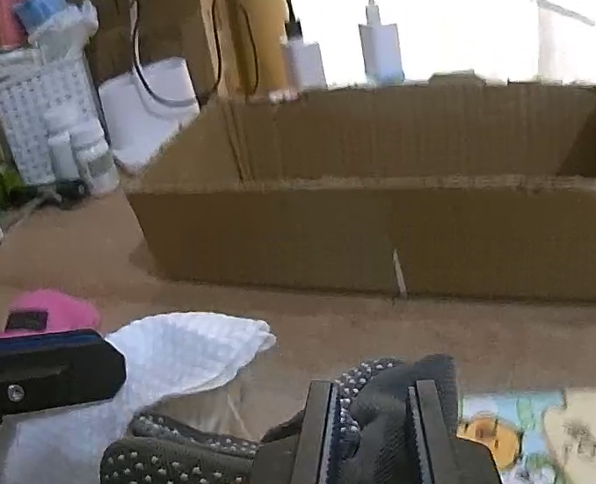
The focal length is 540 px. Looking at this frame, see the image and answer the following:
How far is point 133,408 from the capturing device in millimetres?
160

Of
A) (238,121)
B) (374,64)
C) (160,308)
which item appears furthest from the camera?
(374,64)

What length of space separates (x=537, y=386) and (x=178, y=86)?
42.8 cm

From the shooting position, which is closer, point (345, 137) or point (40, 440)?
point (40, 440)

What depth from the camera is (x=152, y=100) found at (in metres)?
0.495

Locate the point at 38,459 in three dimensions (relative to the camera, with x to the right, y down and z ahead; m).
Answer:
(-0.080, 0.063, 0.139)

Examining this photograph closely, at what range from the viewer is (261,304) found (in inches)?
11.37

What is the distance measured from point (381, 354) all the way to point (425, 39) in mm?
2108

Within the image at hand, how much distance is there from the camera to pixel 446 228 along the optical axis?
0.739ft

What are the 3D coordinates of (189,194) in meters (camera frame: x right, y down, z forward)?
(-0.053, -0.023, 0.261)

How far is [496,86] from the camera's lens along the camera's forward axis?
300 millimetres

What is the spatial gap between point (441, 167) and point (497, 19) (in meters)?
1.874

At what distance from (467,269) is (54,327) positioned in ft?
0.707

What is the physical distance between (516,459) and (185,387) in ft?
0.345

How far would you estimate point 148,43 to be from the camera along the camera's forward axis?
0.523 metres

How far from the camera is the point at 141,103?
0.490 meters

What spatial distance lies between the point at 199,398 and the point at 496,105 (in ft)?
0.806

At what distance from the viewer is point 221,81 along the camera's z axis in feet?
1.878

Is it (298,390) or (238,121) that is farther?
(238,121)

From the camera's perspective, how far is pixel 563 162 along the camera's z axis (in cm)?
30.4

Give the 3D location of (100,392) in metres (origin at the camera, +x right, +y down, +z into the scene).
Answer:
(-0.063, 0.046, 0.157)

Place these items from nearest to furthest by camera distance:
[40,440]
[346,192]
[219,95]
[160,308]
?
[40,440]
[346,192]
[160,308]
[219,95]

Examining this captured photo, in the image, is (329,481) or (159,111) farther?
(159,111)
